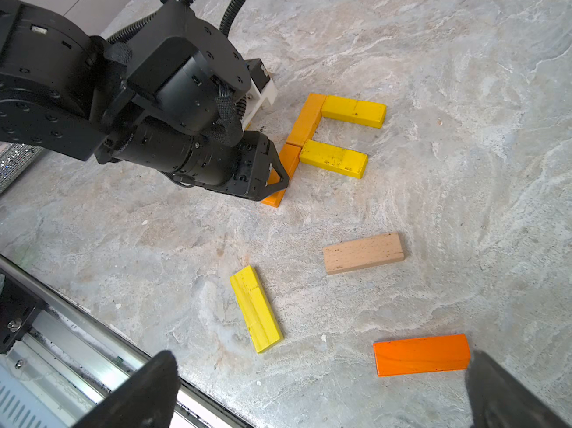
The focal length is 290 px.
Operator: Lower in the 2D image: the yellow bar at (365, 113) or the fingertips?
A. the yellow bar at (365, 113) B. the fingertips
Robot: B
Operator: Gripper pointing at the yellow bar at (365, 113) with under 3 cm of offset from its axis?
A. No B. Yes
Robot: A
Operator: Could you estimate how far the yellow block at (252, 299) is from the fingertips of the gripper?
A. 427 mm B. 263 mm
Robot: B
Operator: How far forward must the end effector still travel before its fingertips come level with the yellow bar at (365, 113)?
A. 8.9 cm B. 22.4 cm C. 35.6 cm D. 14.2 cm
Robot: C
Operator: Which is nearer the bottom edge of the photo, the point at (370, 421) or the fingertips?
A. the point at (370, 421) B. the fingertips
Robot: A
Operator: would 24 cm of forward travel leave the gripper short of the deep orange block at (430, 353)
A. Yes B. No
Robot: B
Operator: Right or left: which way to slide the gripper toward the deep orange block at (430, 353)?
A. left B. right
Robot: B
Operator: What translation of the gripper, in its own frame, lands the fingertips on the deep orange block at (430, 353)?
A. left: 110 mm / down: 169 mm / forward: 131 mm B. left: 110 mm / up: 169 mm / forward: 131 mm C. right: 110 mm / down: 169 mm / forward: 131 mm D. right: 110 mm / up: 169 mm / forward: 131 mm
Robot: C
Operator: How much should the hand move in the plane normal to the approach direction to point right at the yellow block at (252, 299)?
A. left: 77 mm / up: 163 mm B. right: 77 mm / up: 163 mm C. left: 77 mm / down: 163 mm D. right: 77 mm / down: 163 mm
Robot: C
